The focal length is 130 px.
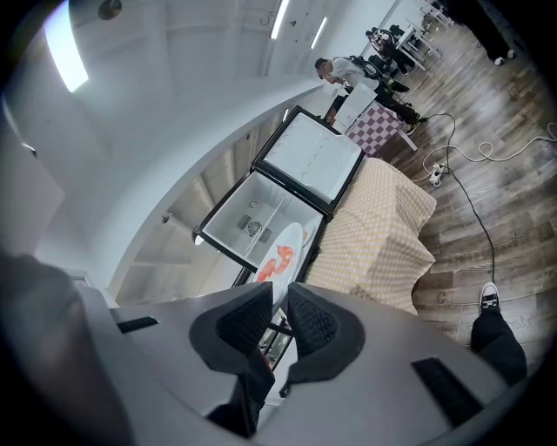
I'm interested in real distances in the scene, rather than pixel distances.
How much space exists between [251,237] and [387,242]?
0.625 meters

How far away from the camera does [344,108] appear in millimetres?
1232

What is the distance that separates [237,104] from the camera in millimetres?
1917

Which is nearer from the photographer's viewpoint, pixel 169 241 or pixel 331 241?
pixel 331 241

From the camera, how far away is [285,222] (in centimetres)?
81.7

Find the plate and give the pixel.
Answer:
[287,246]

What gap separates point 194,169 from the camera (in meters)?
1.404

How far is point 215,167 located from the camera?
3.625 m

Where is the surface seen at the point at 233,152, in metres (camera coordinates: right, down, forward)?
(-1.461, -2.162, 3.765)

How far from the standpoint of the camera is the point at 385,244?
286mm

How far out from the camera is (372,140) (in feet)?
3.980

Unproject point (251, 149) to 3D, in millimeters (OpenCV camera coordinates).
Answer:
(-1027, -2645, 4441)

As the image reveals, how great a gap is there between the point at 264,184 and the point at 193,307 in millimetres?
658

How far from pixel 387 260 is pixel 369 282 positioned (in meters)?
0.076

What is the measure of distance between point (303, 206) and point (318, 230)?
147mm

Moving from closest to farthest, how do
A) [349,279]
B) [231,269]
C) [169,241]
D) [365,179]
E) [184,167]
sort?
[349,279] → [365,179] → [184,167] → [169,241] → [231,269]

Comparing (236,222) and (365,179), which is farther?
(236,222)

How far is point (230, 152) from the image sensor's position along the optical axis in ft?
12.072
